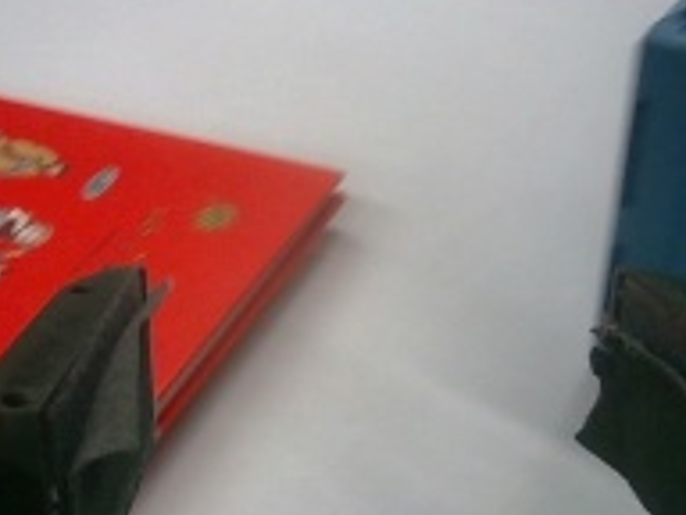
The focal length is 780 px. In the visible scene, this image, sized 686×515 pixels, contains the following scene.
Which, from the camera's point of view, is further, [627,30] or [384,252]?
[627,30]

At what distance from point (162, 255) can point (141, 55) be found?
15.3 centimetres

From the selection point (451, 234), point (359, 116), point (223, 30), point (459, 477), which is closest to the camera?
point (459, 477)

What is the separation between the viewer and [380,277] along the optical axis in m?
0.23

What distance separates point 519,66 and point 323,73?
76mm

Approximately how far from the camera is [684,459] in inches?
3.24

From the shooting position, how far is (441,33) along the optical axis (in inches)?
12.56

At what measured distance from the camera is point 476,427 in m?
0.19

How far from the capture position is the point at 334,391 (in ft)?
0.66

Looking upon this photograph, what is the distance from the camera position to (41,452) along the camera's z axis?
0.07 m

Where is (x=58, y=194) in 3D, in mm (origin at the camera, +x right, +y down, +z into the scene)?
(-90, -20, 242)

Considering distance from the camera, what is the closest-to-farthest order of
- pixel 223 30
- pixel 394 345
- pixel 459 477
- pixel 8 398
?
1. pixel 8 398
2. pixel 459 477
3. pixel 394 345
4. pixel 223 30

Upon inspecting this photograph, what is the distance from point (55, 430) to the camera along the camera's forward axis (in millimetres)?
67

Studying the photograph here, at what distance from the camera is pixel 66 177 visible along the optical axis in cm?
24.8

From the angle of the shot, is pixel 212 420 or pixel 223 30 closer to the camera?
pixel 212 420

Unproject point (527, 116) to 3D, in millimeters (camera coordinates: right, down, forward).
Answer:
(64, -49, 274)

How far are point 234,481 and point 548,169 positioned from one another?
0.459 ft

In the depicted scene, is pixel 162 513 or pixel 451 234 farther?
pixel 451 234

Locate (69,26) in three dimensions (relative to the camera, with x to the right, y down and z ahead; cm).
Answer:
(-13.1, -11.0, 36.6)

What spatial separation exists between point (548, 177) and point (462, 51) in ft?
0.27

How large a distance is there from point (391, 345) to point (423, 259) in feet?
0.11

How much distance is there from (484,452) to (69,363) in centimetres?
13.1

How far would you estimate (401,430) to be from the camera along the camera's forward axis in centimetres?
19.0
